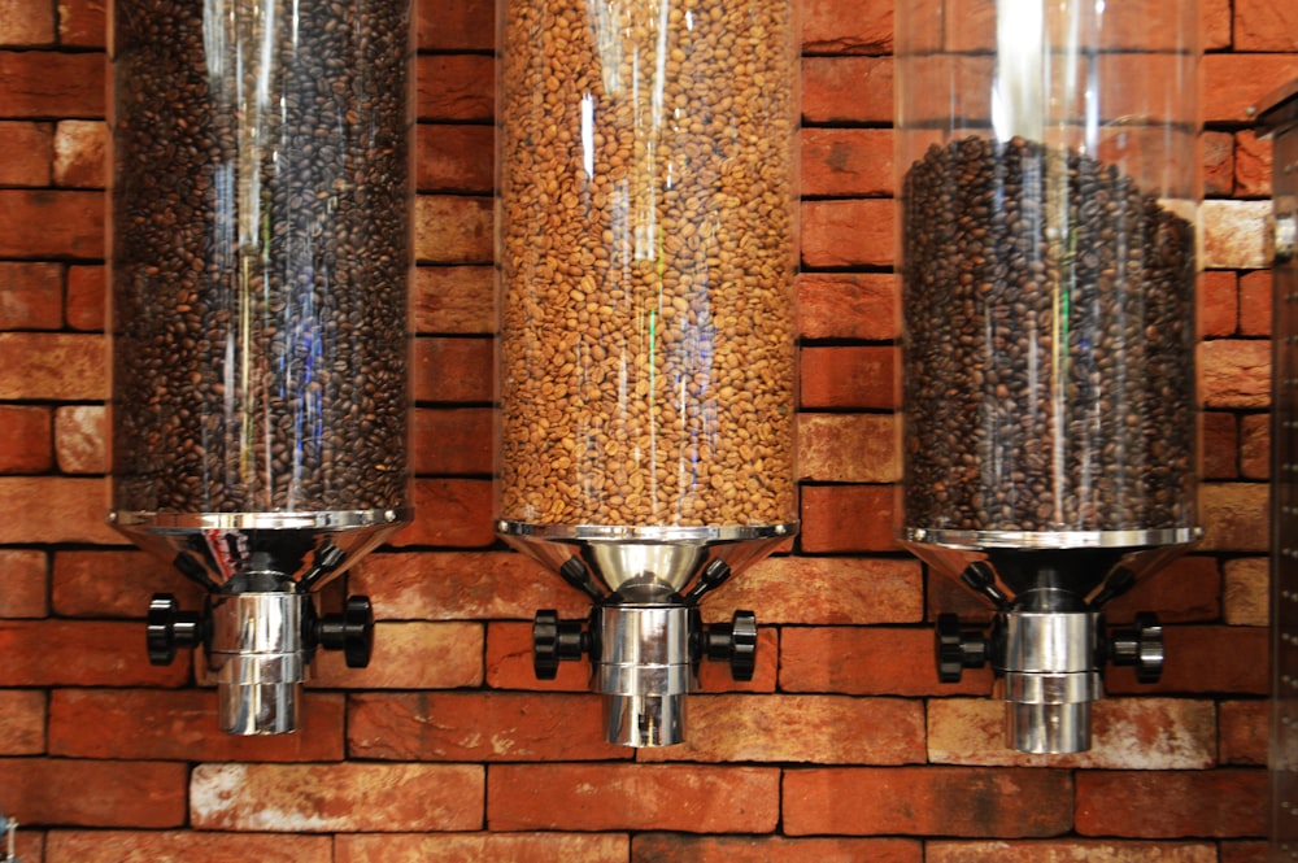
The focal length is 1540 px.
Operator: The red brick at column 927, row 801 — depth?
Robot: 1.159 metres.
